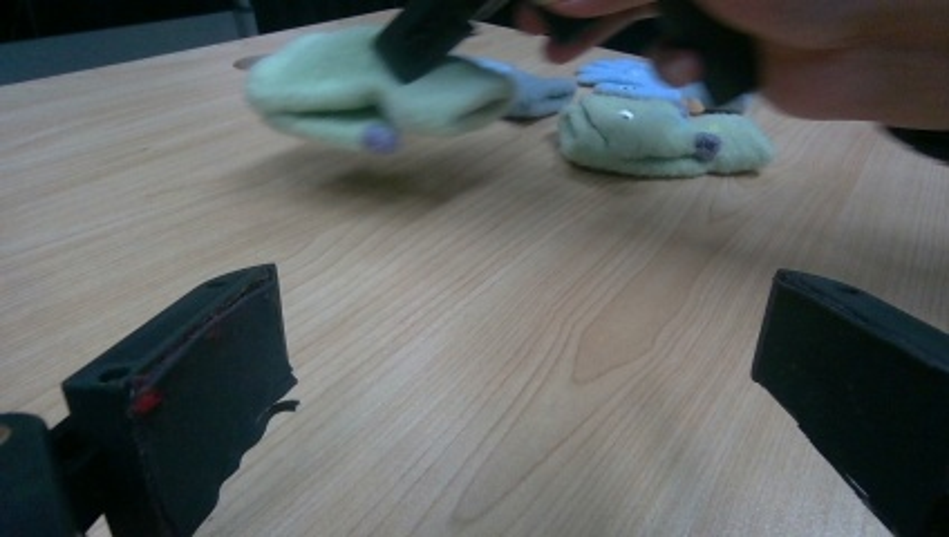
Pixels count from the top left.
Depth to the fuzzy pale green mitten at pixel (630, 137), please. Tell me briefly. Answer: Measured from the camera, the fuzzy pale green mitten at pixel (630, 137) is 263 mm away.
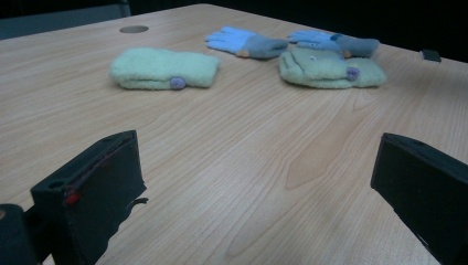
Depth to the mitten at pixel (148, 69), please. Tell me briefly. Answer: Measured from the camera, the mitten at pixel (148, 69) is 253 mm away.
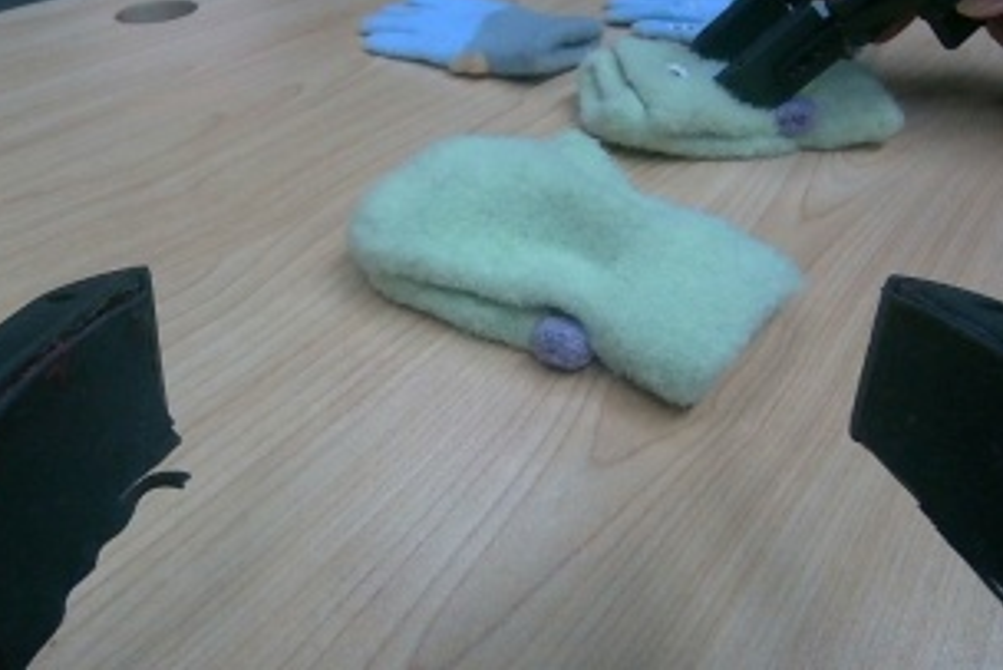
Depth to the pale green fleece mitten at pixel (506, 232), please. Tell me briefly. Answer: Measured from the camera, the pale green fleece mitten at pixel (506, 232) is 194 mm away.
